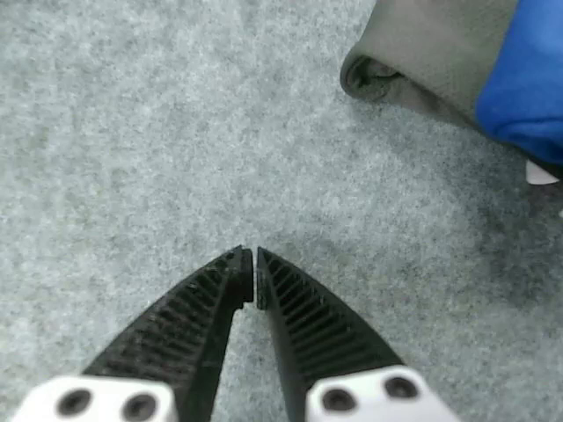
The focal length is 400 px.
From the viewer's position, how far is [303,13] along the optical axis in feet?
0.57
